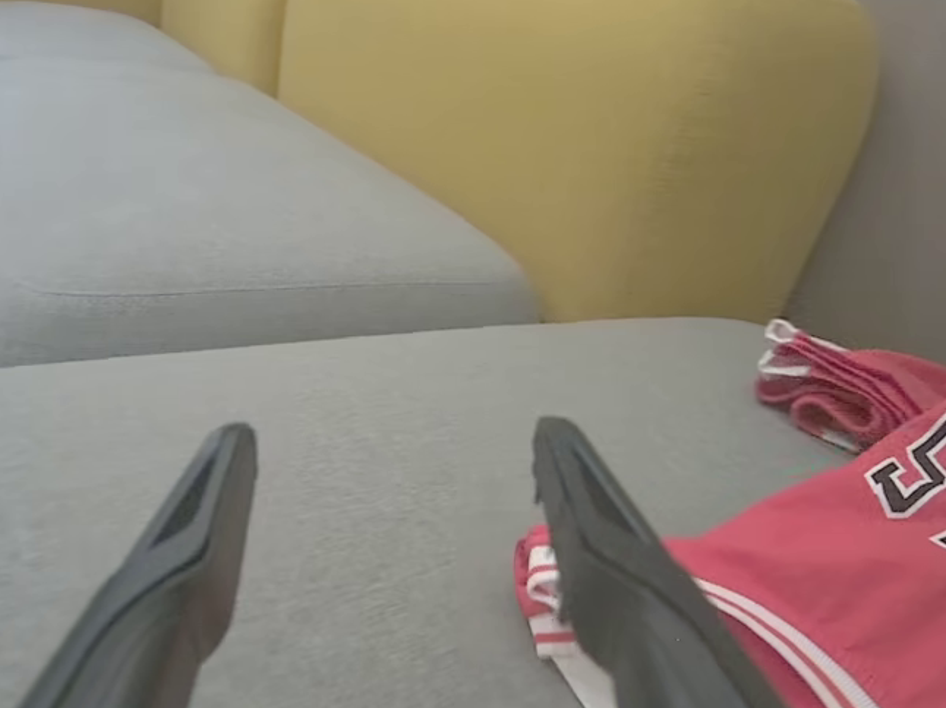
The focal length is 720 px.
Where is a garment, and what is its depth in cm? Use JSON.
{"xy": [848, 391], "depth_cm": 42.9}
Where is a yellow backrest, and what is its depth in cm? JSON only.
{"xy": [614, 91], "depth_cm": 74.6}
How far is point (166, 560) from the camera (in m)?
0.079
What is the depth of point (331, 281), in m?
0.672
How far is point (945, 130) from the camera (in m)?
0.726
